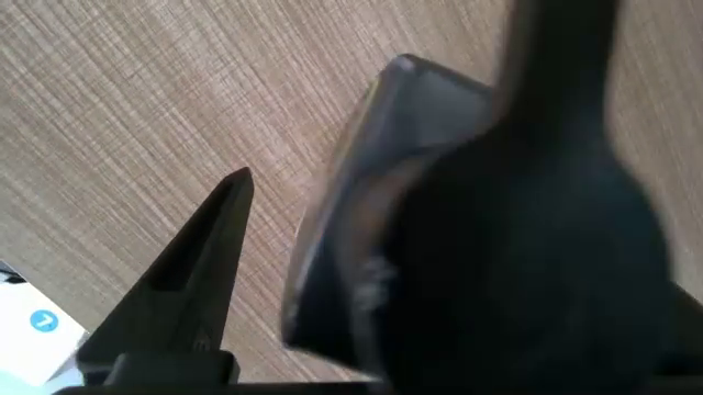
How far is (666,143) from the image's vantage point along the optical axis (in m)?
0.173

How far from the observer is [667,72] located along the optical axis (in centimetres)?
16.4

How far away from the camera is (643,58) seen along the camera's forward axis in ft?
0.528

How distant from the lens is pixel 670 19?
0.159 meters

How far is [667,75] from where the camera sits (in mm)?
165

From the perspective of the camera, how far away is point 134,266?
0.526 feet

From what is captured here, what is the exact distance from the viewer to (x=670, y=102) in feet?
0.551

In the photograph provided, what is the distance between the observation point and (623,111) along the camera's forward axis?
16.5 cm

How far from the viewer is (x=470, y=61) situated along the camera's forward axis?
0.158 meters
